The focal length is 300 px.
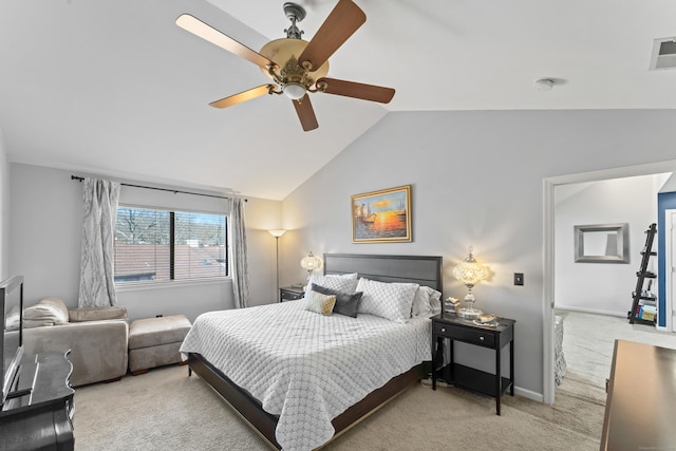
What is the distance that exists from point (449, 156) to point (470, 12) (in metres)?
2.14

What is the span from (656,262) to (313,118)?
6.43 metres

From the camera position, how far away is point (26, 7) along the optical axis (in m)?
1.95

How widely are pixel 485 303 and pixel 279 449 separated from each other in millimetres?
2315

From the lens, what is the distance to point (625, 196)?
5.74 meters

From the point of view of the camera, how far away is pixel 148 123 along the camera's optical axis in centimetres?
325

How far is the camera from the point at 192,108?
3.17 meters

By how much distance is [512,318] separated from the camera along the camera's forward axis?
2.95m

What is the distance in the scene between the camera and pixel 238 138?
386cm

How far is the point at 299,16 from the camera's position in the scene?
6.27 ft

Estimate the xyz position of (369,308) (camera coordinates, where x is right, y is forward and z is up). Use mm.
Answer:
(341, 3328, -913)

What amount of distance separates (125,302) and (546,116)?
5418mm

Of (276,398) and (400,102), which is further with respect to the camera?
(400,102)

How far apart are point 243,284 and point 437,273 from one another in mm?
3268

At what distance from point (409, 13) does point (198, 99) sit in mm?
2331

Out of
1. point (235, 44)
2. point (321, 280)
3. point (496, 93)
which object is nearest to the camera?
point (235, 44)

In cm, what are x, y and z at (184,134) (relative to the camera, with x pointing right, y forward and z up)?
(-180, 356, 106)

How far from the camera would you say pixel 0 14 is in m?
1.93

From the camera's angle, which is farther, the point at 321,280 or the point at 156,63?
the point at 321,280

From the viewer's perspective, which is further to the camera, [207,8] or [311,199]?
[311,199]

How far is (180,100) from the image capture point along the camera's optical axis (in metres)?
3.03

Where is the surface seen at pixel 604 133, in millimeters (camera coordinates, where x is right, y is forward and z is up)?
(2172, 2477, 748)

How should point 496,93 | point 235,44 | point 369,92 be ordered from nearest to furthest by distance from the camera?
1. point 235,44
2. point 369,92
3. point 496,93
